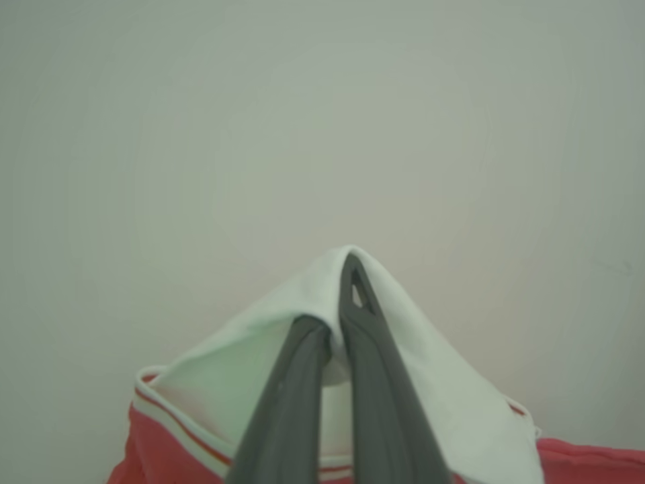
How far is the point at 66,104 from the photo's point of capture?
289mm

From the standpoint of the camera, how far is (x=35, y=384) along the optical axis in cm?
25.6

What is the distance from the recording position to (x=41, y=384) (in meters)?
0.258

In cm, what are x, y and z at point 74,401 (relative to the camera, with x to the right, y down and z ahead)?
(-21.7, 13.9, 27.7)

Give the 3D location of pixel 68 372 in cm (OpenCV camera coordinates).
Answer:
(-21.4, 11.0, 27.0)

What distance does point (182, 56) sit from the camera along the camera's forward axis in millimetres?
304

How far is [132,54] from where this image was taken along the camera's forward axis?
29.6 centimetres

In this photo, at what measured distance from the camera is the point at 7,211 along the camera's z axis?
275 millimetres

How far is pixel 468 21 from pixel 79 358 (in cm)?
48.6

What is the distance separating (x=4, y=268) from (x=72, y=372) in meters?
0.100

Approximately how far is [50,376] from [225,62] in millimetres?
312

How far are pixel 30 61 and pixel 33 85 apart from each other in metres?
0.020

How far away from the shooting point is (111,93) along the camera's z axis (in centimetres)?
29.8

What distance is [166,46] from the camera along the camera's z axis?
0.301 metres
